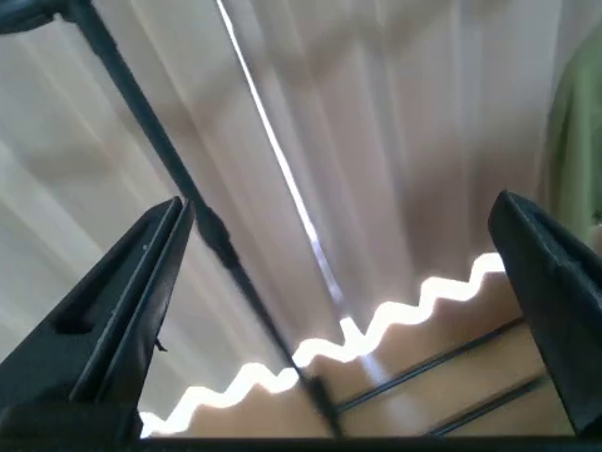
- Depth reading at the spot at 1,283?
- 27.6 in
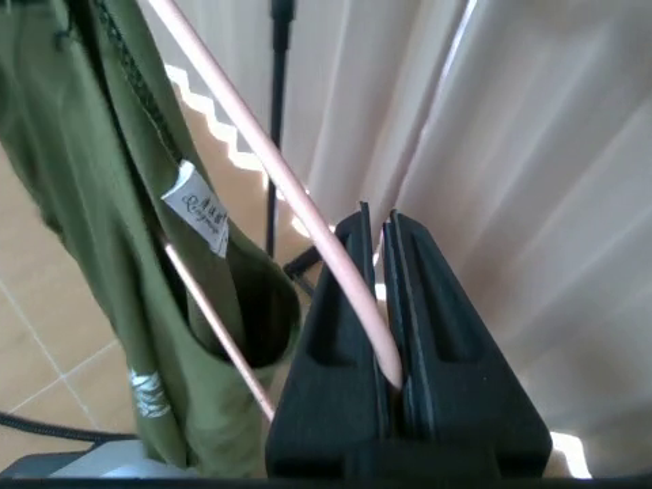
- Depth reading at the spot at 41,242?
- 46.7 in
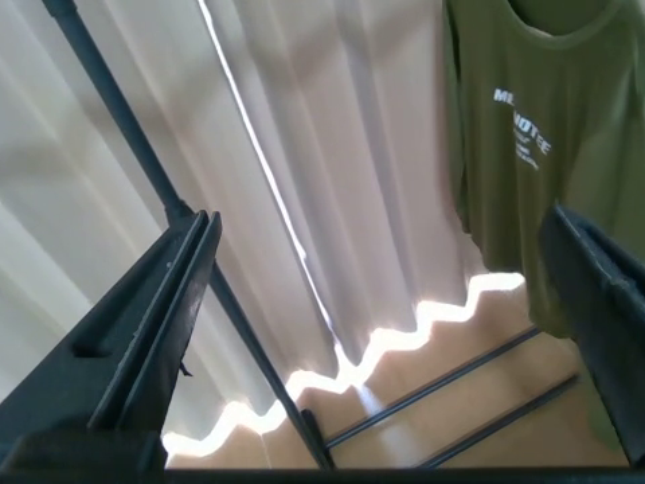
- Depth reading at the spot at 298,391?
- 43.9 in
